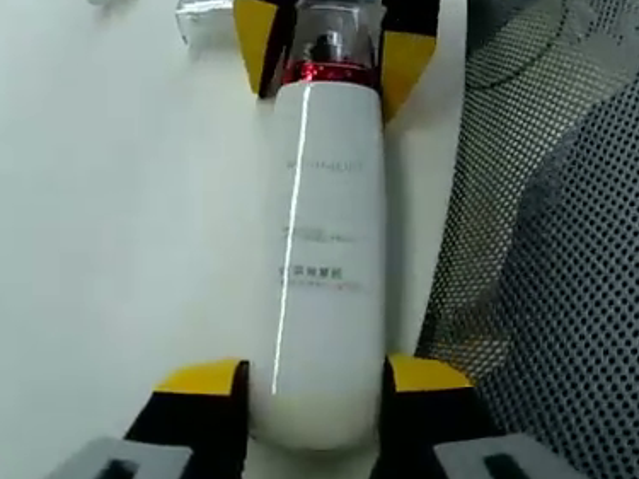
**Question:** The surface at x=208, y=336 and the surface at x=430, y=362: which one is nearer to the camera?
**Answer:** surface at x=430, y=362

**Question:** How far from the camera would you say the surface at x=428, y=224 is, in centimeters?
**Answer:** 14.7

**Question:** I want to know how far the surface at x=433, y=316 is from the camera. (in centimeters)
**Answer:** 13.9

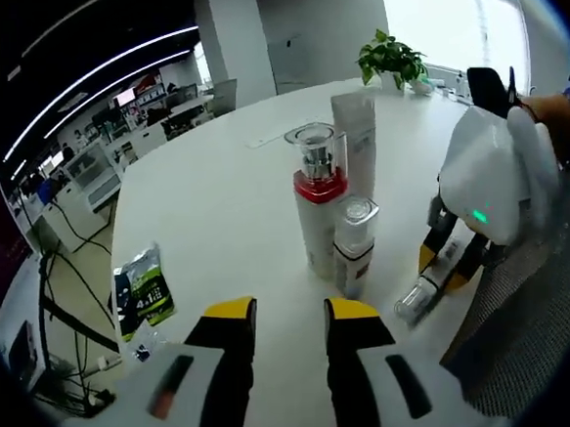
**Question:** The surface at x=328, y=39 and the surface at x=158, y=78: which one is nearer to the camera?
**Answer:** surface at x=328, y=39

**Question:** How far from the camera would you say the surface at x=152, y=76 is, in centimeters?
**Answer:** 343.7

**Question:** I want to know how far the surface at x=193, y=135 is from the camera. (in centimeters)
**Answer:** 84.0

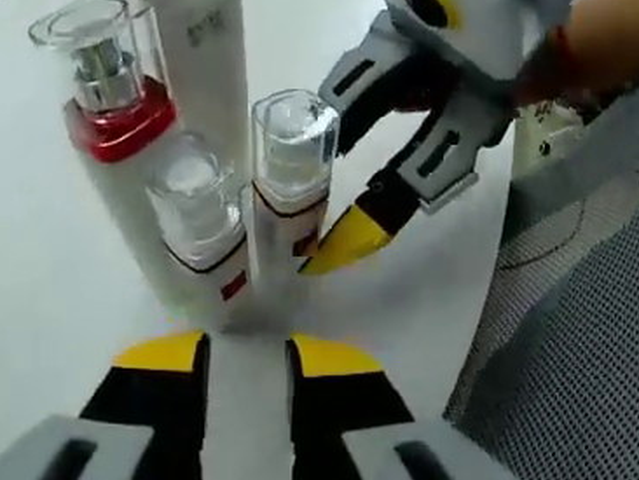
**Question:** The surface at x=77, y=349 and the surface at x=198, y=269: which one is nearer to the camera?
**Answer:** surface at x=198, y=269

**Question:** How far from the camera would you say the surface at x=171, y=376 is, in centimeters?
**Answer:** 7.9

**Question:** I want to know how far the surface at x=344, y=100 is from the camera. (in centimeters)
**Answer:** 17.7

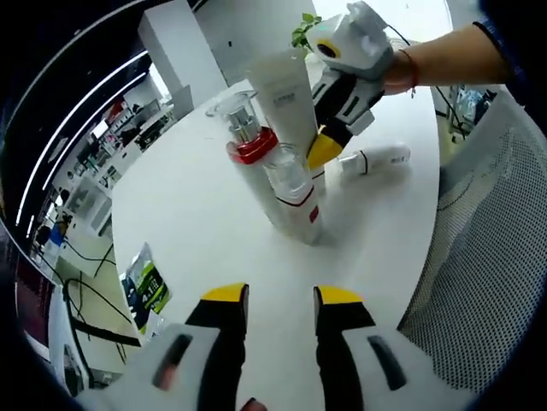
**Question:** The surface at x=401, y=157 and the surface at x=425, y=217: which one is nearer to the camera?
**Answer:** surface at x=425, y=217

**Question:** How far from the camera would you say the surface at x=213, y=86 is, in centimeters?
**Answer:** 241.4

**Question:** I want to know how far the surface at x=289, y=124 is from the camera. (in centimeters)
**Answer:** 16.2

